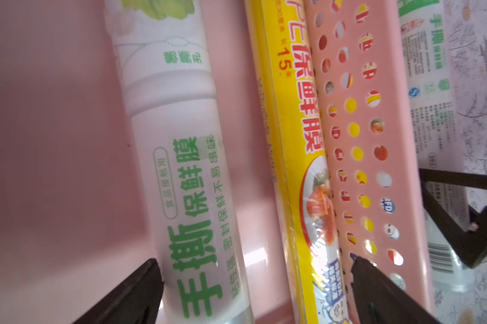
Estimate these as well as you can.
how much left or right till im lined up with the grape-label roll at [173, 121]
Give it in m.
Left 0.037 m
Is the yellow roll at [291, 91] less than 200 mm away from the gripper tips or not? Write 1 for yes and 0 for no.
1
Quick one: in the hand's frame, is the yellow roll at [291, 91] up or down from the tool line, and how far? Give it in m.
Up 0.062 m
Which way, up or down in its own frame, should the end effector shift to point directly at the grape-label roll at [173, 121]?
Up
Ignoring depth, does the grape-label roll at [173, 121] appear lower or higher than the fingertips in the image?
Higher
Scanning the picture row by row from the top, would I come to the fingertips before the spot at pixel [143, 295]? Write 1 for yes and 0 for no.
1
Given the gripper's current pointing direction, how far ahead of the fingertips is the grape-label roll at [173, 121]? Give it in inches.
Roughly 0.7 in
